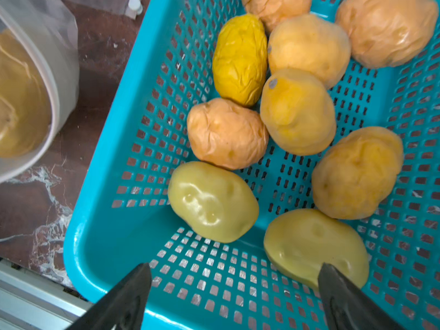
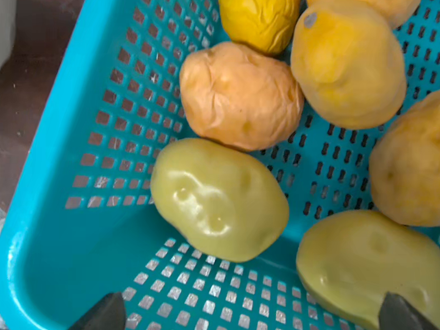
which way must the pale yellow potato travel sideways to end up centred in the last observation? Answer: left
